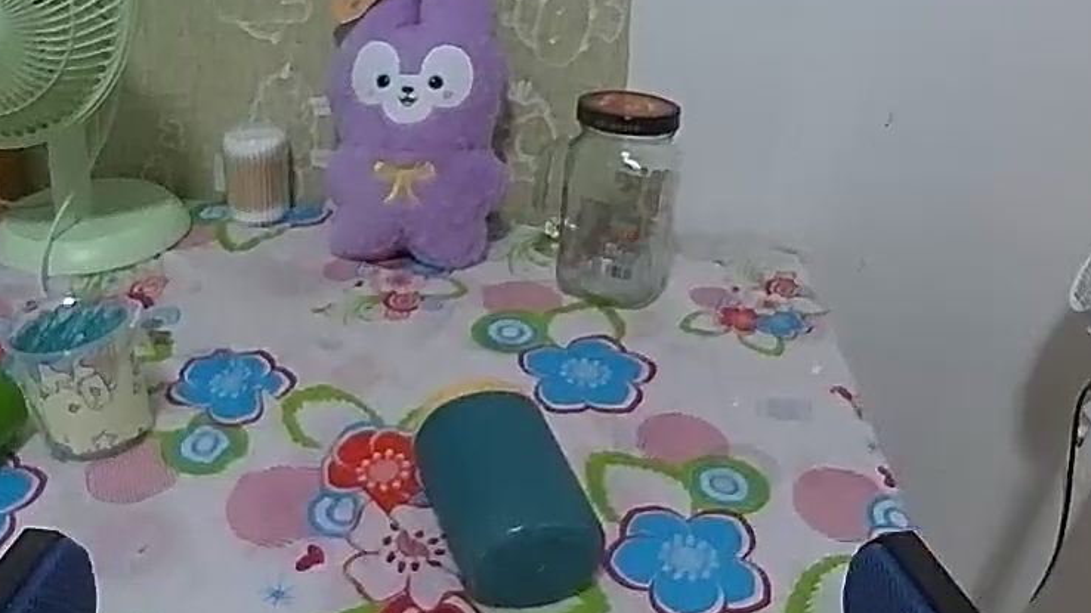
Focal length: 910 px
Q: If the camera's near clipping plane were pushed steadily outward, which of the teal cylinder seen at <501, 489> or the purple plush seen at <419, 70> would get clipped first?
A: the teal cylinder
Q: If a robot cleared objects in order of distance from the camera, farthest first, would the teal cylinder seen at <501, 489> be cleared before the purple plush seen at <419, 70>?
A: no
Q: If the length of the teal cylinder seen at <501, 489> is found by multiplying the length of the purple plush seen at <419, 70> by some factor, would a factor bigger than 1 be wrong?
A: yes
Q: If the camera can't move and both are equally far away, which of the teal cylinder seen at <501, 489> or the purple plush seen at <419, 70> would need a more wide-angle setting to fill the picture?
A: the purple plush
